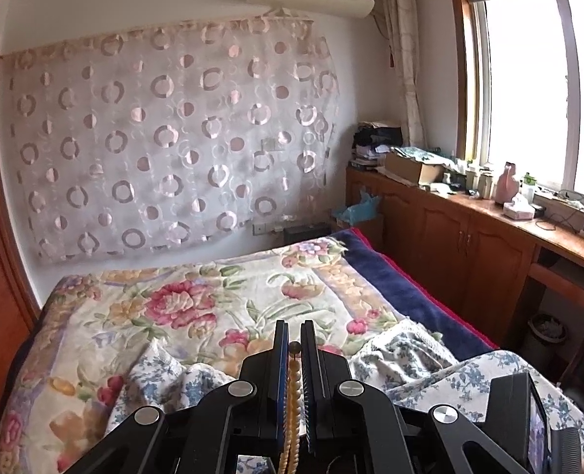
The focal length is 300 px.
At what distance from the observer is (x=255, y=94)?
5.897ft

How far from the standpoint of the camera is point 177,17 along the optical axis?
4.693 ft

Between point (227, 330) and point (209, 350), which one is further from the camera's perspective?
point (227, 330)

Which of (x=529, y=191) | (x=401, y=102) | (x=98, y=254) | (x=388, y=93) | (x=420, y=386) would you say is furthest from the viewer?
(x=388, y=93)

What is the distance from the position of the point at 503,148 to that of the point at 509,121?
0.614ft

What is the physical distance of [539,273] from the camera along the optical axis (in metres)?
0.96

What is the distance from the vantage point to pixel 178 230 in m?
1.91

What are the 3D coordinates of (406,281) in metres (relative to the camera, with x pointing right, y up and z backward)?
(0.456, -0.174, -1.137)

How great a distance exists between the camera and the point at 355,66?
6.513 feet

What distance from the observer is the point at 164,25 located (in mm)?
1413

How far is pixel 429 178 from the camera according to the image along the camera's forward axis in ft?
5.35

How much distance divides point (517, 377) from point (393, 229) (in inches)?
71.03

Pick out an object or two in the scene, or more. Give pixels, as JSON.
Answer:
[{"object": "pearl necklace", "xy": [291, 411]}]

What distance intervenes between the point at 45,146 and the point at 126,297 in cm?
123.9

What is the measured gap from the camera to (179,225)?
189.8cm

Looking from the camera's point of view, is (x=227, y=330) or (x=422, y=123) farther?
(x=422, y=123)

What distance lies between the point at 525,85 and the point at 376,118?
1210 mm

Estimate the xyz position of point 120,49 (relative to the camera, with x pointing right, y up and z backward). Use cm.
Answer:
(-104.2, 116.5, -135.9)
